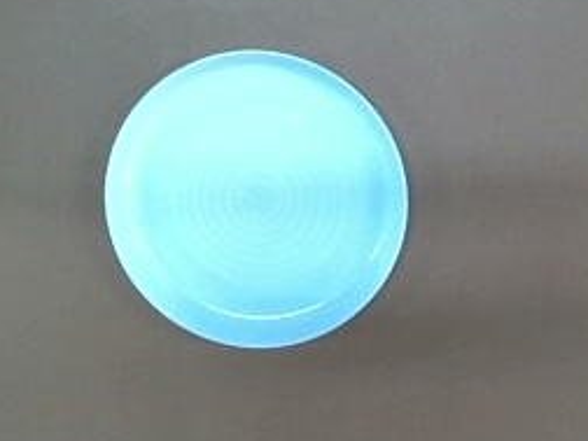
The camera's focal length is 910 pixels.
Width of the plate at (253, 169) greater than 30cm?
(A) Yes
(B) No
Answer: B
